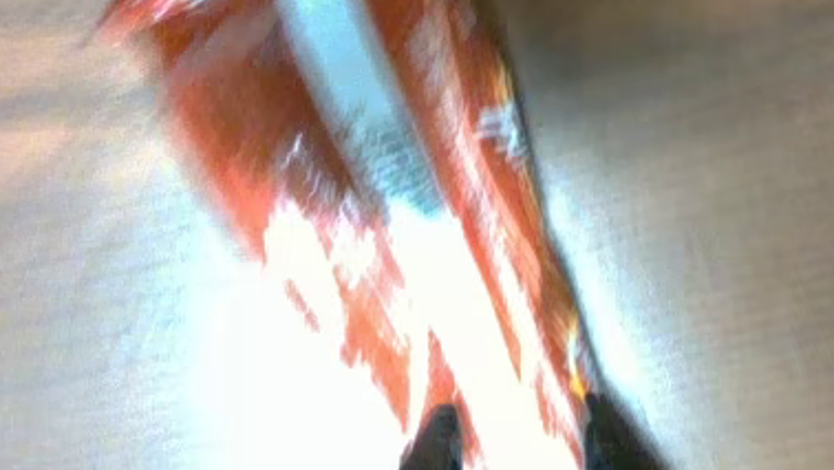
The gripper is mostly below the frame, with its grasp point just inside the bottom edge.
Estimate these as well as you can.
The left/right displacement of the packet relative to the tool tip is 2 centimetres left.
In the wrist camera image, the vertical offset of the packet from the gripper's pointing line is 4 centimetres up.
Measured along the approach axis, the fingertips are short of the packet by 3 centimetres.
